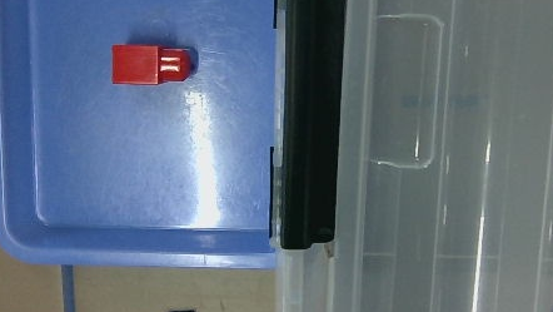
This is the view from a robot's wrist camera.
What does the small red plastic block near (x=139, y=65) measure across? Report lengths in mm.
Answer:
Roughly 30 millimetres.
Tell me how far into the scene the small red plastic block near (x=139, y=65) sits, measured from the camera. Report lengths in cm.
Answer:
About 45.2 centimetres.
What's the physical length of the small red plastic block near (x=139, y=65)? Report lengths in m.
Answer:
That's around 0.059 metres.
